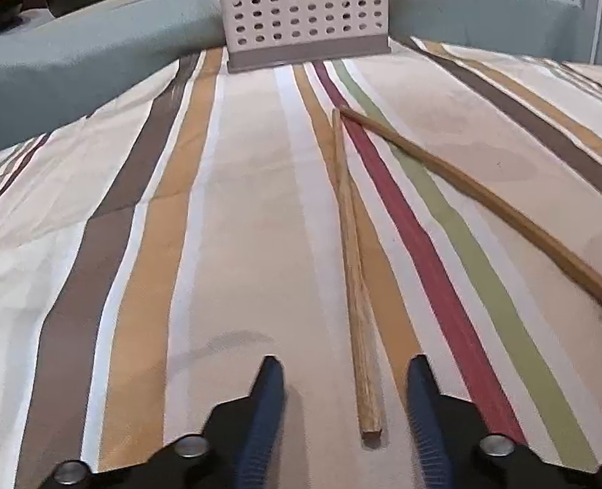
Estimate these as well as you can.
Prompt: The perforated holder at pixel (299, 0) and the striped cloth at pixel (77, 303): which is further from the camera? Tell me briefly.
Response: The more distant is the perforated holder.

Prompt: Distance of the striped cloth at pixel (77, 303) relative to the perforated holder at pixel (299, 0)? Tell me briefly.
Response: Estimated: 36.5 centimetres.

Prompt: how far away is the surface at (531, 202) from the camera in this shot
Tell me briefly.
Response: Around 19.4 centimetres.

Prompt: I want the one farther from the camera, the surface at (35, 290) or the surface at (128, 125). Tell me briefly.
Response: The surface at (128, 125) sits farther back.

